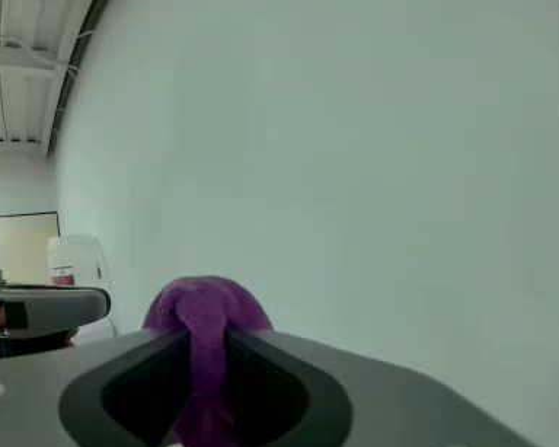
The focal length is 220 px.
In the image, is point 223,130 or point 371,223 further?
point 223,130

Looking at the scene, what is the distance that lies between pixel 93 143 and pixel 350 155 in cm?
124.1

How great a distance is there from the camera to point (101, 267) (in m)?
0.93

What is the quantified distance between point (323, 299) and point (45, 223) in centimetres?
380.0

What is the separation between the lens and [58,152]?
1781mm

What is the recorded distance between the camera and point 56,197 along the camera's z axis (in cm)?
221.4

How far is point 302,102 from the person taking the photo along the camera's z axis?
30.4 centimetres

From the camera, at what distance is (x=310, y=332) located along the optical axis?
339 millimetres

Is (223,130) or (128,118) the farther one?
(128,118)

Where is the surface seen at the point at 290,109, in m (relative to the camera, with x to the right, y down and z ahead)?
(0.022, -0.169, 0.314)

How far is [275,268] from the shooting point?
0.36 metres

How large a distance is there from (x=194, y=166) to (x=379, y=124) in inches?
13.94

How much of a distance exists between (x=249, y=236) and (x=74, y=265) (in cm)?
106.6

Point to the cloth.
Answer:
(204, 312)

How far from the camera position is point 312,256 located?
0.33m

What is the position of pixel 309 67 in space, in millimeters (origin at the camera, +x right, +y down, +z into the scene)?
(54, -224, 288)

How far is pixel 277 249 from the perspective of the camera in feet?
1.17

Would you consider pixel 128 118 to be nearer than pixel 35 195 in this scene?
Yes
